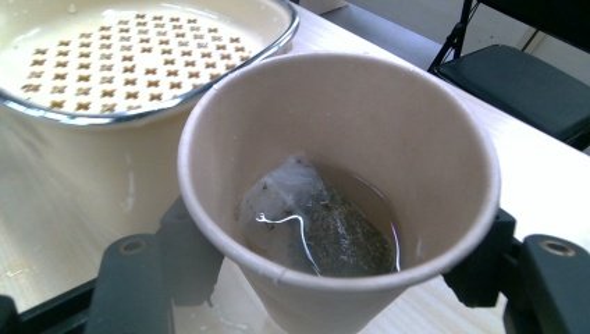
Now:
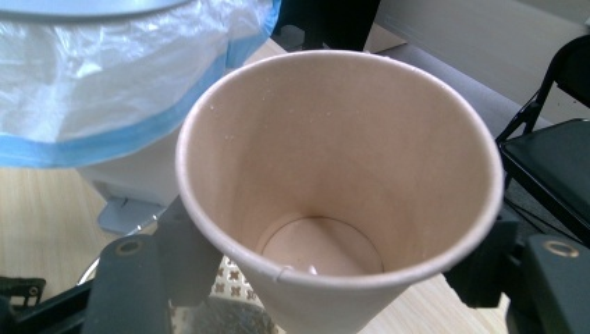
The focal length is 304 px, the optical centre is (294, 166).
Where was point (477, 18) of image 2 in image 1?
out of view
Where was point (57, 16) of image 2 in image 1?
out of view
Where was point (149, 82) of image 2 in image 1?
out of view
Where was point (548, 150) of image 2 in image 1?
[477, 70]
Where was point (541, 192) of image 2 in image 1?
hidden
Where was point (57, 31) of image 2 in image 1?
out of view
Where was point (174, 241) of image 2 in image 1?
on the gripper
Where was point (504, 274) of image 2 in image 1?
on the gripper
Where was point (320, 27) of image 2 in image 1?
out of view
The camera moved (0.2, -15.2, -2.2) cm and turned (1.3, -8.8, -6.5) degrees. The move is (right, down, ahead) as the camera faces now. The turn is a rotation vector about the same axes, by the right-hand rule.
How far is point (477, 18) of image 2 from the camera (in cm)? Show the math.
Match in image 1: out of view, so can't triangulate
Estimated depth: about 128.3 cm
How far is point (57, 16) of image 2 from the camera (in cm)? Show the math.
Match in image 1: out of view, so can't triangulate
Estimated depth: about 15.5 cm
